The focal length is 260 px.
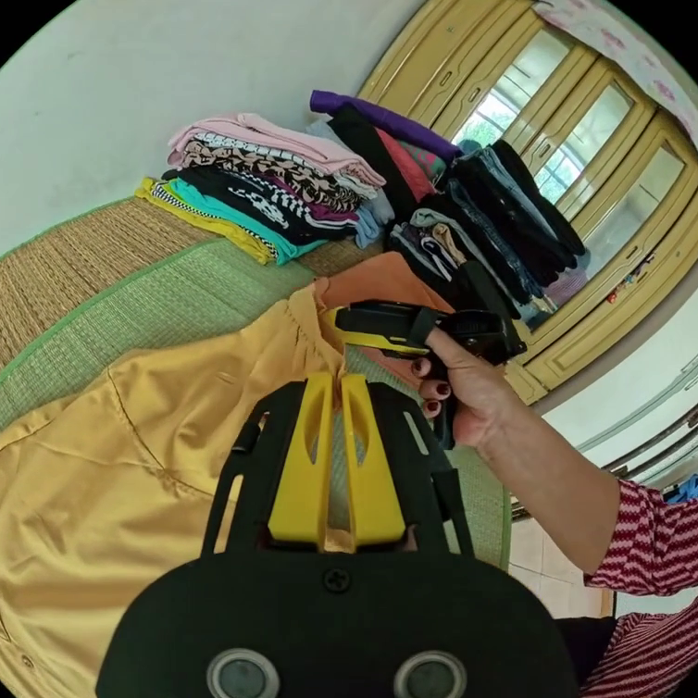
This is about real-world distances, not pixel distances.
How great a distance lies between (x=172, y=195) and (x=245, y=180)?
6.17 inches

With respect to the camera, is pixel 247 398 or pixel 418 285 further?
pixel 418 285

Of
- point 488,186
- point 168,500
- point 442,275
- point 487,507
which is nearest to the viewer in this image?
point 168,500

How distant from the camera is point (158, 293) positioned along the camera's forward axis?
0.289 m

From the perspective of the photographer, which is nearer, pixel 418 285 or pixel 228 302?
pixel 228 302

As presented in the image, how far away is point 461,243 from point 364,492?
2.212 feet

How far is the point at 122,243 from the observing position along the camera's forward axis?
30.5 cm

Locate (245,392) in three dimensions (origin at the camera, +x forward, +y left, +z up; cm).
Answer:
(24.6, 10.3, -4.1)

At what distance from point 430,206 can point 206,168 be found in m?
0.502

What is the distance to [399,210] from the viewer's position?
656 millimetres

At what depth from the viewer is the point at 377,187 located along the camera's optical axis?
51.3 cm

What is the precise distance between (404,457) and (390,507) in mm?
19

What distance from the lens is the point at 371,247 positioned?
695mm

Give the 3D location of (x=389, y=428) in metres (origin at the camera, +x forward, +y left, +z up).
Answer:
(0.090, -0.015, -0.028)

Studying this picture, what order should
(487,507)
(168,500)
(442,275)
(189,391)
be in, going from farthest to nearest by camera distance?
(442,275), (487,507), (189,391), (168,500)

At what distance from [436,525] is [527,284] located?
0.751 metres

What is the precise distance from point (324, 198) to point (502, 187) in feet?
1.453

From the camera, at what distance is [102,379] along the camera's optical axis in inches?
6.70

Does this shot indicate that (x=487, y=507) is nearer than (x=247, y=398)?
No

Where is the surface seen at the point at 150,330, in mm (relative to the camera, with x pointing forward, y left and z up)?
(254, 231, 28)

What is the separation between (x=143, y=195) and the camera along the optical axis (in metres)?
0.389

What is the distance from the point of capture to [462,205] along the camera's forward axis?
1.825 ft

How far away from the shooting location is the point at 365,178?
0.439m
